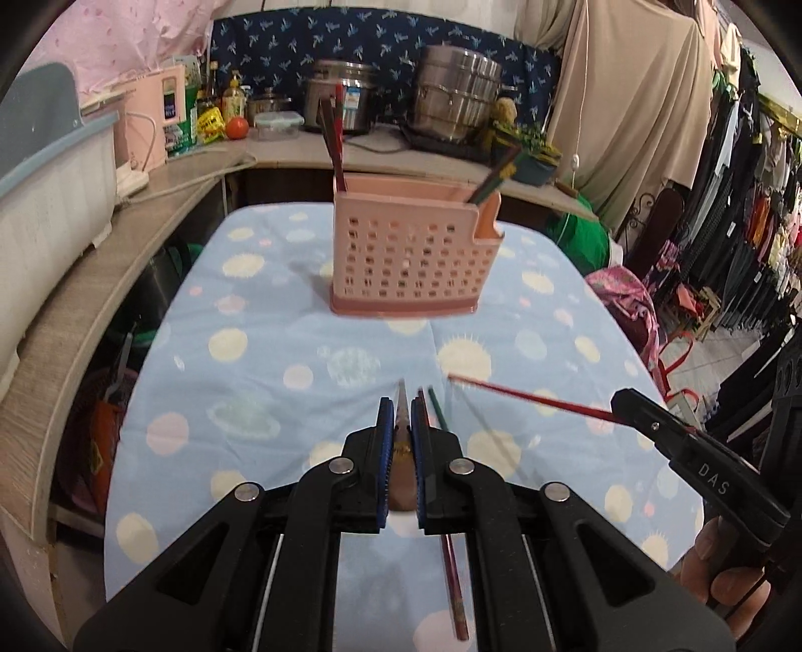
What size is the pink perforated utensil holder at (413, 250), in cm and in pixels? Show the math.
Real size: about 15.8 cm
Edges: (414, 316), (420, 179)
Size in pixels = sqrt((420 - 414)^2 + (316 - 179)^2) = 137 px
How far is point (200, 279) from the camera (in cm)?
34.9
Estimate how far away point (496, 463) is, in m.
0.25
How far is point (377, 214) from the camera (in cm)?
26.7
